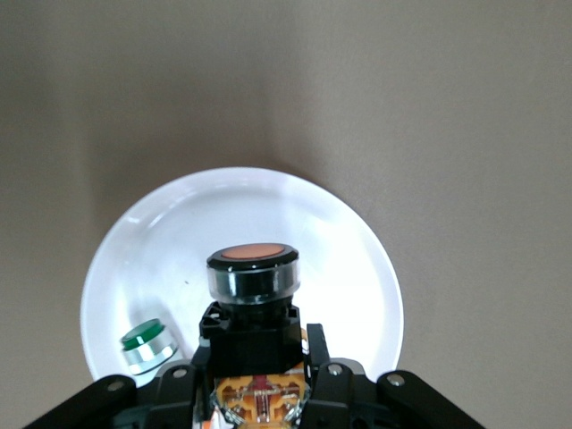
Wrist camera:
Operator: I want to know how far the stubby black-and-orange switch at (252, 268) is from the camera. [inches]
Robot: about 4.8 inches
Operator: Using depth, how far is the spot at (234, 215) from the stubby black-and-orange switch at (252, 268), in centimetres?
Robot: about 8.6 centimetres
